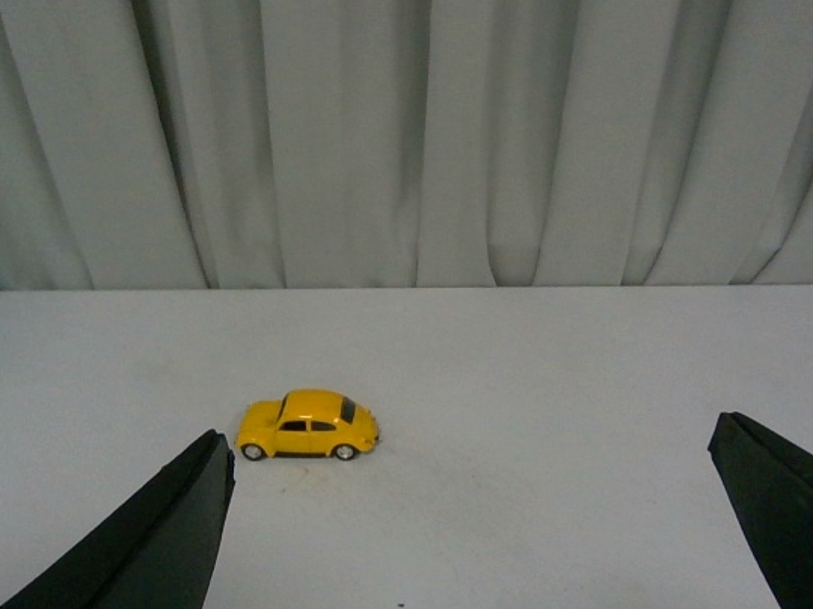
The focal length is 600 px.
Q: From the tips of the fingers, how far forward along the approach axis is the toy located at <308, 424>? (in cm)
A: 24.8cm
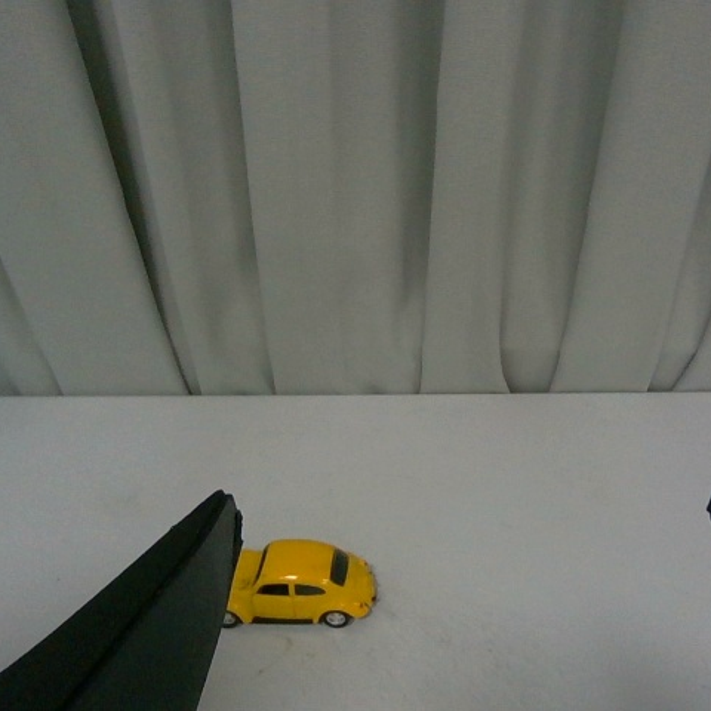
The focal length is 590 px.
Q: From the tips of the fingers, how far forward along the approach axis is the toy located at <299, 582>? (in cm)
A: 16.7cm
